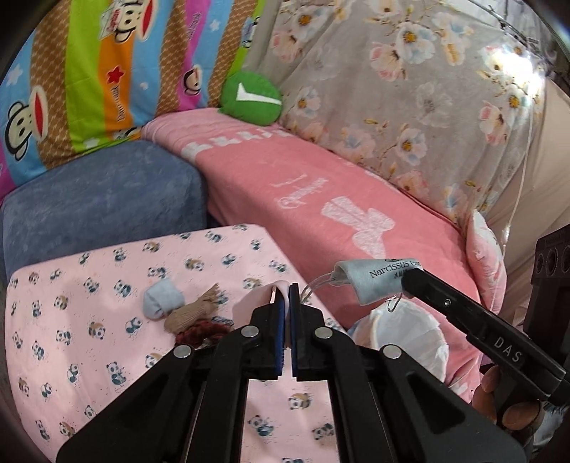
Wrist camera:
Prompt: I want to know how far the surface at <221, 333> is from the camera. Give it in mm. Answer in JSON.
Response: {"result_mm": 273}

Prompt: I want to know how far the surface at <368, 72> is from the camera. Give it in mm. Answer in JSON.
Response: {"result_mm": 754}

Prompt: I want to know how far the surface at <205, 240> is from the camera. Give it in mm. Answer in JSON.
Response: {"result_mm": 433}

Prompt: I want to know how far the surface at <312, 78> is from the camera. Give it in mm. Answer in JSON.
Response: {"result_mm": 891}

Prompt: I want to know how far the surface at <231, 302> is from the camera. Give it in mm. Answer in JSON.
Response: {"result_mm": 350}

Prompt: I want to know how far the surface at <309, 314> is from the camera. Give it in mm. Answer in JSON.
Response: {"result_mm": 96}

